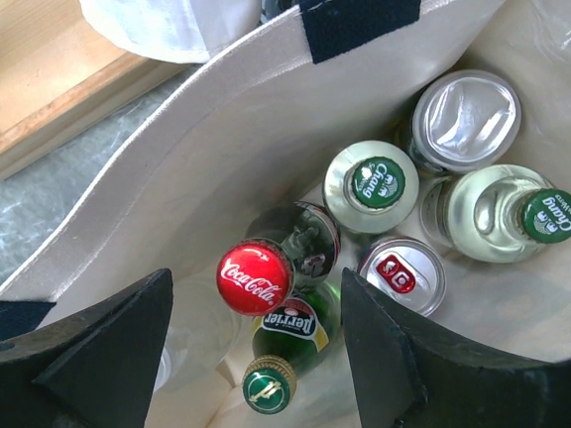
> If depth is the z coordinate along the optical axis, pointing away from the lens, is the depth of the red cap seen at [255, 282] higher than that of the green bottle seen at [292, 337]?
no
> If a flash went off at the camera, which object would its light reach first, the green bottle seen at [292, 337] or the red cap seen at [255, 282]?
the red cap
